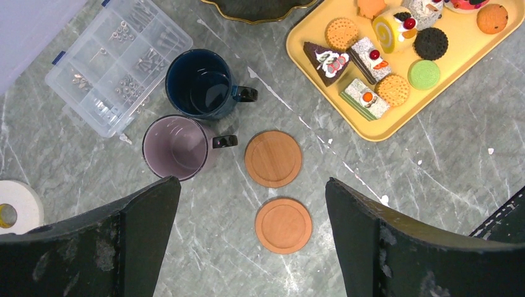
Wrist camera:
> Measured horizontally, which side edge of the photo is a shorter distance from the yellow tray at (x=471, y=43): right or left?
Right
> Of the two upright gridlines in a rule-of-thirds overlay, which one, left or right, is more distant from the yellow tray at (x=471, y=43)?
Left
